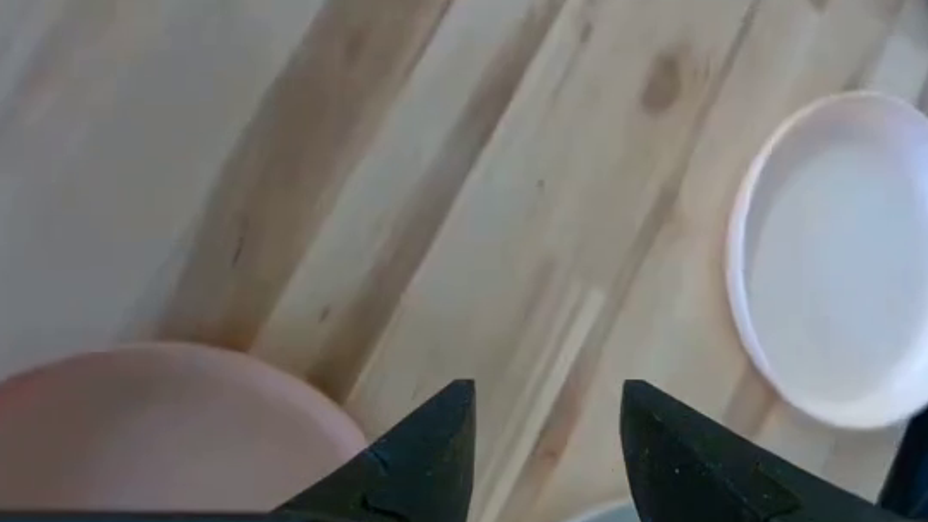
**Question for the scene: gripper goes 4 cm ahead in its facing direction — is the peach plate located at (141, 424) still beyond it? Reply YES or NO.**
YES

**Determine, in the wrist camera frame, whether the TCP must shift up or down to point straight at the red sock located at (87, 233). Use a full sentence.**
I don't see a red sock.

